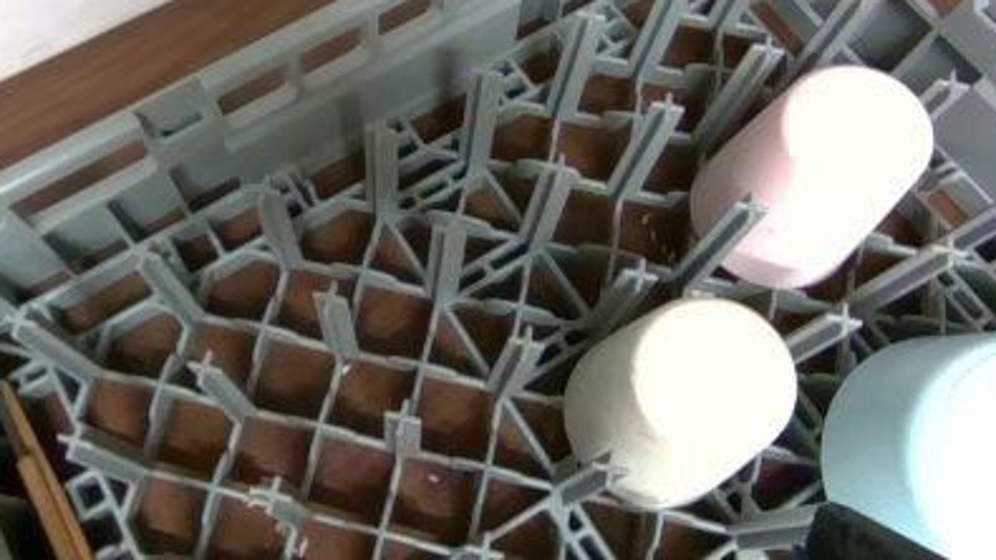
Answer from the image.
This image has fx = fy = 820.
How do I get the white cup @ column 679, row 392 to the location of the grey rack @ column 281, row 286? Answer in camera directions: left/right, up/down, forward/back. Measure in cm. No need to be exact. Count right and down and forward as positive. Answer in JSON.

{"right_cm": -15, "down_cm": -4, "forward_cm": 12}

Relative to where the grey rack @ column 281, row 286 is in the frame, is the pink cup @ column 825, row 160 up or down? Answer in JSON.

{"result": "up"}

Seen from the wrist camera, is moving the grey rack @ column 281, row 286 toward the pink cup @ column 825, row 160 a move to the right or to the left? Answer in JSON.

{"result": "right"}

